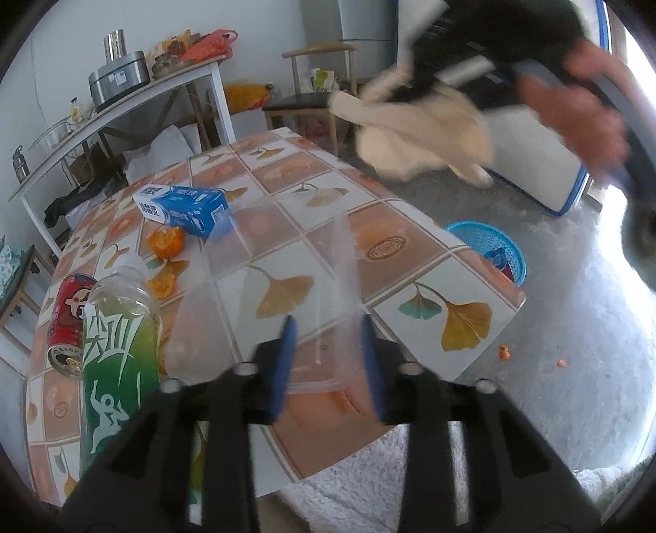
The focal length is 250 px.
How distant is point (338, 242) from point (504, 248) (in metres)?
0.590

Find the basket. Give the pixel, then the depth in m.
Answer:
[488, 250], 0.630 m

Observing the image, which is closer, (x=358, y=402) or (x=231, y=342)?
(x=358, y=402)

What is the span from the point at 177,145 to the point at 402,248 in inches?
60.43

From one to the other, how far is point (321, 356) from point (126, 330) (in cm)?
13.1

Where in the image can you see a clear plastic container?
[263,262]

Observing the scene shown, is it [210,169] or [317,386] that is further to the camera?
[210,169]

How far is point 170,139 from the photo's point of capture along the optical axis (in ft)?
3.750

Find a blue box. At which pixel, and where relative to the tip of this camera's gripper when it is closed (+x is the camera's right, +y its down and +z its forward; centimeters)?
(185,209), offset (-15.5, -9.1, 10.4)

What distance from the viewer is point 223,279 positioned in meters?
0.215

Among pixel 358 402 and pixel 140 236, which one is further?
pixel 140 236

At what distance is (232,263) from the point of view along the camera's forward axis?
0.228m

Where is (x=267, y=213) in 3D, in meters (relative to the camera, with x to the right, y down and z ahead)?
(-0.071, -0.054, 0.278)

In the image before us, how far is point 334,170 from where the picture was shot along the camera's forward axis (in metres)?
0.336

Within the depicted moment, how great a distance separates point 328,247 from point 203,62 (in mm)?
935

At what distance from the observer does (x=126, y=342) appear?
0.110 meters

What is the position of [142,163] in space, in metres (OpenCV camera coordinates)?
(-1.041, -0.543, 1.037)

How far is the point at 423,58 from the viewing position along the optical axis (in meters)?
0.120

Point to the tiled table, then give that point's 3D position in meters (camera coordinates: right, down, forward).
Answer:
(410, 246), at (0.072, -0.013, 0.217)

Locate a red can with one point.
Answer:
(68, 324)

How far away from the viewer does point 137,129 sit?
143.2cm

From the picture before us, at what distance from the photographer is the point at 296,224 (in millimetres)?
259

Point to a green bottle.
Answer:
(119, 353)
